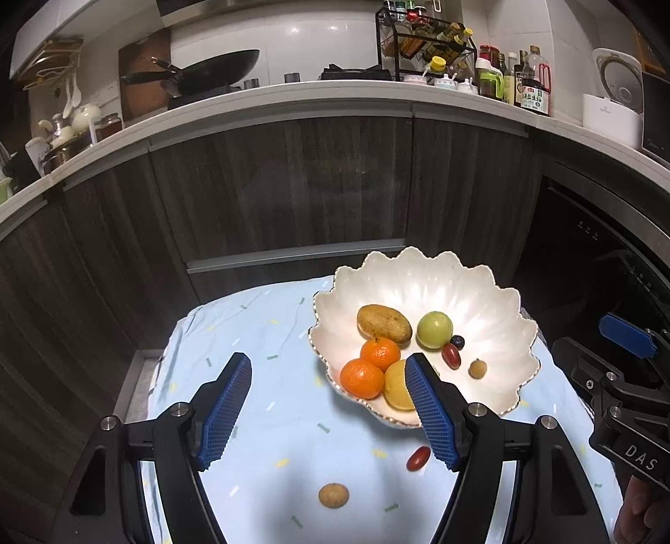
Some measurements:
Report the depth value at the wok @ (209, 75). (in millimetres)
532
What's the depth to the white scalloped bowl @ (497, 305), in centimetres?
32.5
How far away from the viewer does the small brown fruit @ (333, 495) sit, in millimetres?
173
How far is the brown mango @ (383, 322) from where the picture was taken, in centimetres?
32.1
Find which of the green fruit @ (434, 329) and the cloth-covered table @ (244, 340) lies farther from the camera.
cloth-covered table
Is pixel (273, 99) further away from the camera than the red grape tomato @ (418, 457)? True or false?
True
